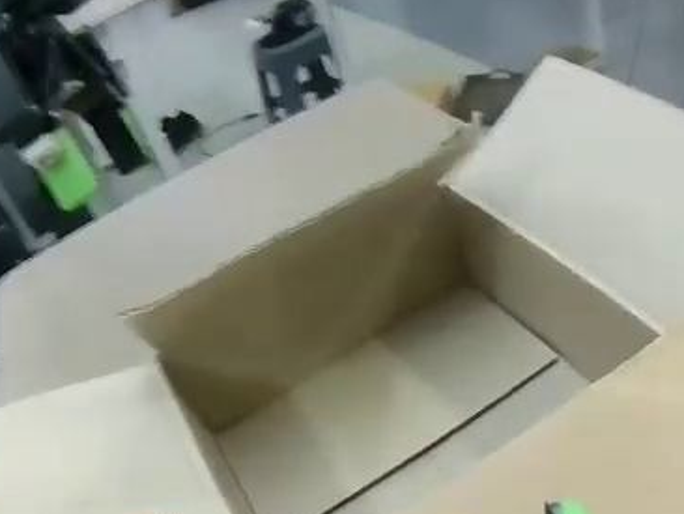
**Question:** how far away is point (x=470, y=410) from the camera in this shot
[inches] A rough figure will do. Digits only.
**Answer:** 18

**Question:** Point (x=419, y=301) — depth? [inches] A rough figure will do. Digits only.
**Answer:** 22

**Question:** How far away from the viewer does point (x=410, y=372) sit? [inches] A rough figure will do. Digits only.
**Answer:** 20

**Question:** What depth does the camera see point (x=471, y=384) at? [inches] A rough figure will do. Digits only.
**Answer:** 19

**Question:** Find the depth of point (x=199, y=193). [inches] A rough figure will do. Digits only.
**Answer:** 32

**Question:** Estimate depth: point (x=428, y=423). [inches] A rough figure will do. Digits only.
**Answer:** 18

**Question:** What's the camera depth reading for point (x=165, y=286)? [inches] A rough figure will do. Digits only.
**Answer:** 27

